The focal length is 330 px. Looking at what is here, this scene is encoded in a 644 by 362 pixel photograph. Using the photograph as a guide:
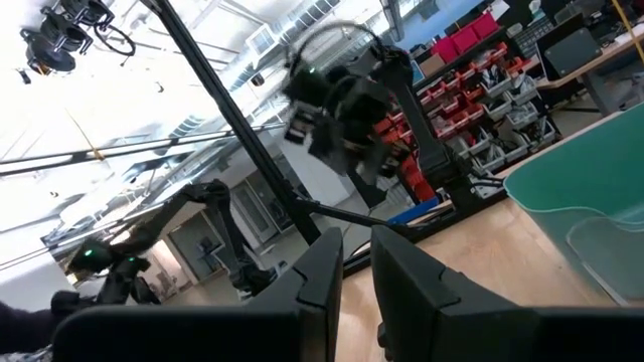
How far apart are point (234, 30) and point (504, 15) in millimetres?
3373

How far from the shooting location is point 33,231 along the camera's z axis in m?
4.467

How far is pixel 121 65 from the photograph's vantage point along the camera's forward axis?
3.079 metres

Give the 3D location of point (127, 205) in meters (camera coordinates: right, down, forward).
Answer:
(-2.963, 0.353, 4.876)

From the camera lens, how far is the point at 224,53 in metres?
3.974

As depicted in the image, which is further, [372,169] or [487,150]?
[487,150]

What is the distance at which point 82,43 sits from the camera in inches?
96.23

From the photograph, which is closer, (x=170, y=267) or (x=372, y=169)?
(x=372, y=169)

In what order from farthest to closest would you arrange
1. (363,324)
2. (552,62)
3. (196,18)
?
(196,18) → (552,62) → (363,324)

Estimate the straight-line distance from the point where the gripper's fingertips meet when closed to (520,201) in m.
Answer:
0.427

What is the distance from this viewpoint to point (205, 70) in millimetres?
804

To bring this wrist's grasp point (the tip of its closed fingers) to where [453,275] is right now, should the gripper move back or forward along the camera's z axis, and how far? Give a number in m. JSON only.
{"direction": "back", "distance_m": 0.039}

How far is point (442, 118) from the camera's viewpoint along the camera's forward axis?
228.7 centimetres

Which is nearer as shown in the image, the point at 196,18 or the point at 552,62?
the point at 552,62

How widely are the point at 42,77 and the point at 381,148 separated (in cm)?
335.2

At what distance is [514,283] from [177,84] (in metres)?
4.179

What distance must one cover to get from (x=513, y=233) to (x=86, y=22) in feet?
9.921

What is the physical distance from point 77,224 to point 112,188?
68.9 cm

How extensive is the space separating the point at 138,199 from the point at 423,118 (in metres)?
5.185

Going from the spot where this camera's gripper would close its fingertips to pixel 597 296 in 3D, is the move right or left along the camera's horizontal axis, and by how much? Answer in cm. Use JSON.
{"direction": "right", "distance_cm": 28.0}

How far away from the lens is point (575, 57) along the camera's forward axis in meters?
1.876

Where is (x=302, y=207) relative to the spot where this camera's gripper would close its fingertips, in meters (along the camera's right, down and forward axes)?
(-0.063, 0.045, 0.707)

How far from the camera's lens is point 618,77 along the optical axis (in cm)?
300.8

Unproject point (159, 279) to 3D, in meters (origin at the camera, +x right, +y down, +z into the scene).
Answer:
(-2.348, 1.389, 4.627)

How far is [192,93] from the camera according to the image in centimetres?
416.0

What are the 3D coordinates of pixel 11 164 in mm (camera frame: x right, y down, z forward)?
(-2731, -157, 2816)

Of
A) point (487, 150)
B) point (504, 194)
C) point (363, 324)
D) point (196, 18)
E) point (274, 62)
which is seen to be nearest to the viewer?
point (363, 324)
